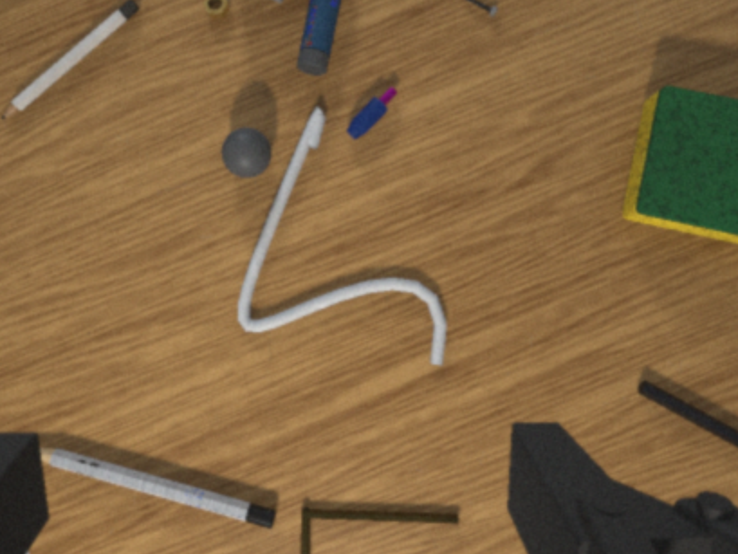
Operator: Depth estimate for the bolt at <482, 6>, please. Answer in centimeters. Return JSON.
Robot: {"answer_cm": 33.9}
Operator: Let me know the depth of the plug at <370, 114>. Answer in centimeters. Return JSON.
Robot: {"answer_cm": 33.0}
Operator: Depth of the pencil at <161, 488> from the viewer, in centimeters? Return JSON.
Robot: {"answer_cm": 32.5}
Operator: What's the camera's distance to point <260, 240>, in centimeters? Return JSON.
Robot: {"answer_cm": 33.3}
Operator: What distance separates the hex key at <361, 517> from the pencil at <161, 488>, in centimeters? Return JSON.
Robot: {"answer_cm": 10.6}
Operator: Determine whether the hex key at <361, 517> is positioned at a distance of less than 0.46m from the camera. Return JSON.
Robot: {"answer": true}
